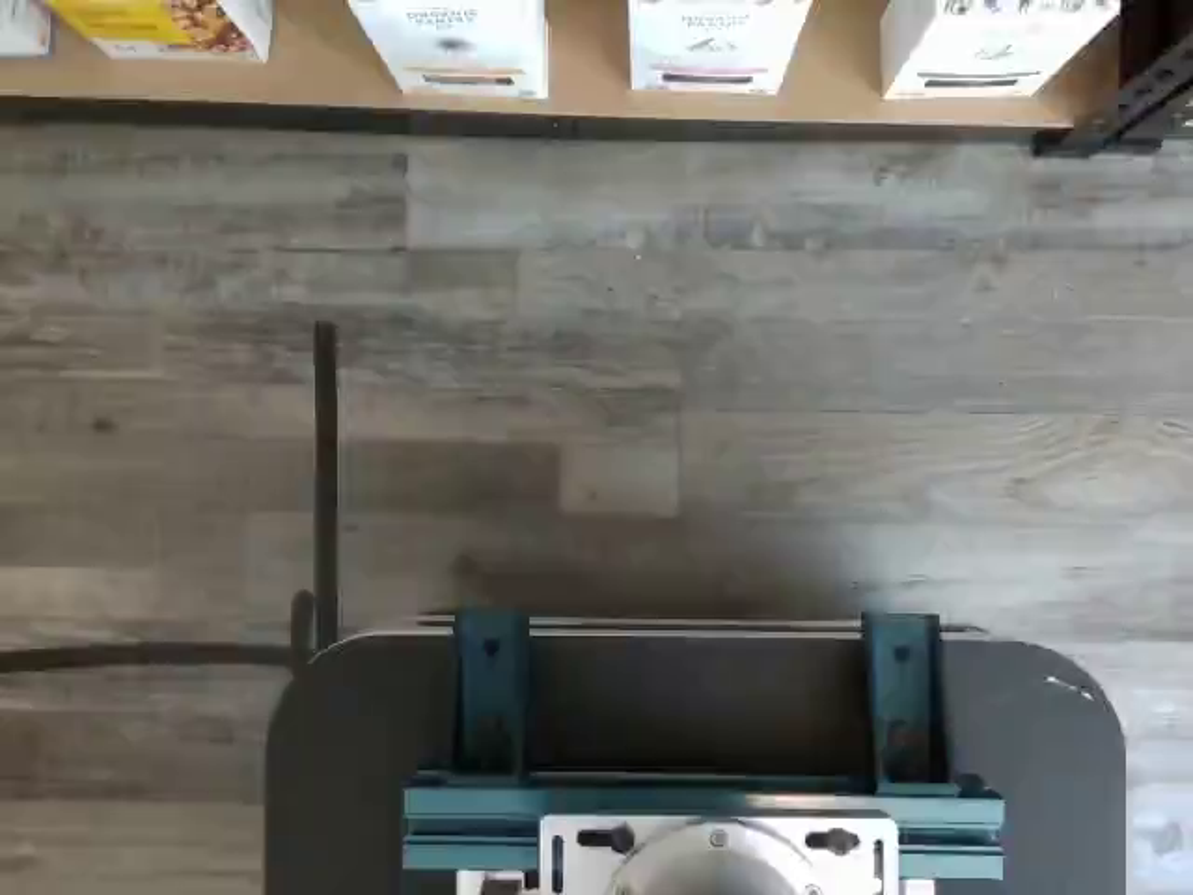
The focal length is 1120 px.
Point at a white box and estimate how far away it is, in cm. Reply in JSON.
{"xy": [946, 47], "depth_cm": 79.4}
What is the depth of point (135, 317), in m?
1.003
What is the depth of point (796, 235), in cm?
98.9
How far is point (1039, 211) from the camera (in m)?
0.985
